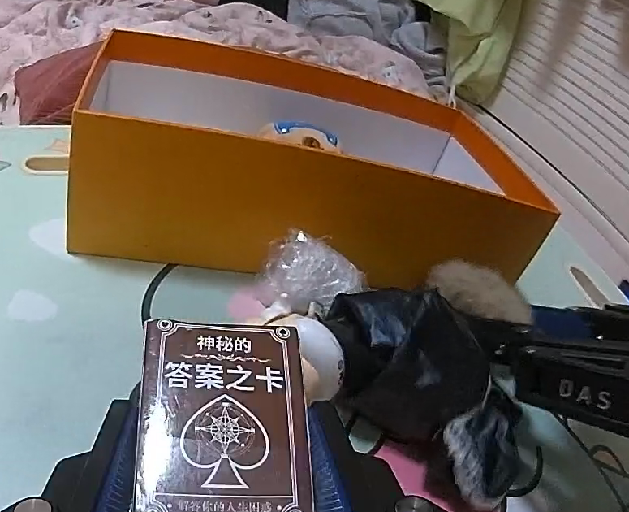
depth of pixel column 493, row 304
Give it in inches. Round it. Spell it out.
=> Eight inches.
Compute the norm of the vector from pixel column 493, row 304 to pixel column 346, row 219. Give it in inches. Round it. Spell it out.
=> Three inches.
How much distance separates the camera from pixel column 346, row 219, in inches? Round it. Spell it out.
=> Eight inches.
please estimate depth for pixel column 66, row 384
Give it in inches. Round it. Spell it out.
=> Six inches.
